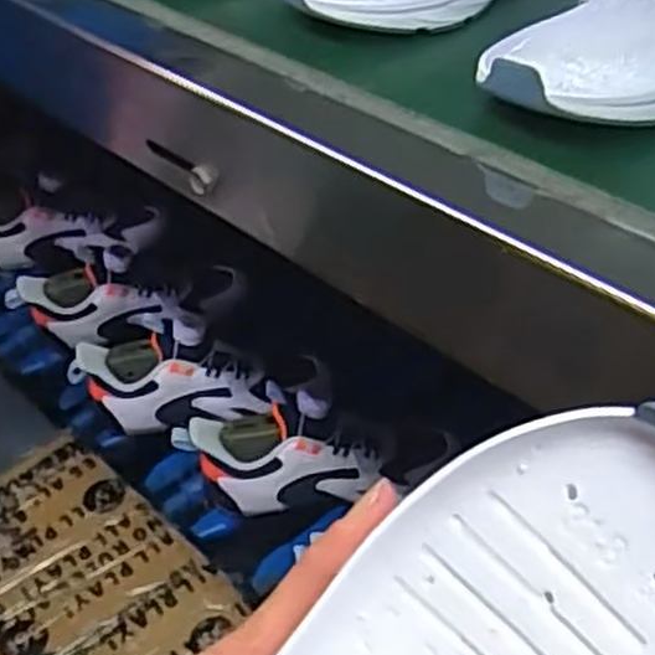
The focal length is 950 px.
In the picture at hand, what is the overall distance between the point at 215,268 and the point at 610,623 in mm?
745

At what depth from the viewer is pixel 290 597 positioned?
282mm

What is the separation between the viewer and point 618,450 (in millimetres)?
256

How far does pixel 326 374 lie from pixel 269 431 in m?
0.140

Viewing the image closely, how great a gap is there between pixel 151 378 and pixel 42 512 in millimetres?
140

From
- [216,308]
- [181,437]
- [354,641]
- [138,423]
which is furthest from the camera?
[216,308]

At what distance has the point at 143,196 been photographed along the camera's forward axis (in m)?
1.030

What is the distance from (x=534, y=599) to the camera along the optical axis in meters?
0.260

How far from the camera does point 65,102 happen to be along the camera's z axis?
66.0 centimetres

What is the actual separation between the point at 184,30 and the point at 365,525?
35.8cm

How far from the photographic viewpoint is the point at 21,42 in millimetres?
619

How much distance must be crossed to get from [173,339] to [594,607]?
59.6cm

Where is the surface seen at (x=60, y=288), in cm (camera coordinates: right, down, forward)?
(-25.6, -3.8, 90.8)

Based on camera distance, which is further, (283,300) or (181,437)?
(283,300)

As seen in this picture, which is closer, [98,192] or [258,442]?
[258,442]

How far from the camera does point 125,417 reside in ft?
2.723

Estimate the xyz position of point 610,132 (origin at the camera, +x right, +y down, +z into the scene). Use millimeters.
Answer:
(126, -87, 423)

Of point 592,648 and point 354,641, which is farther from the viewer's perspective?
point 354,641

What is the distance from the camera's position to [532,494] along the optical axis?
26.9 cm

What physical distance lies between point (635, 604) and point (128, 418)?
636mm

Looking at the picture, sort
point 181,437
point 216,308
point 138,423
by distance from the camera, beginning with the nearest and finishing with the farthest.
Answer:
point 181,437
point 138,423
point 216,308

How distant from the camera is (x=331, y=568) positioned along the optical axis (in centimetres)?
27.9

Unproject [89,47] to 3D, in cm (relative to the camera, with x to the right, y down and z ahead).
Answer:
(-13.8, -16.2, 54.5)
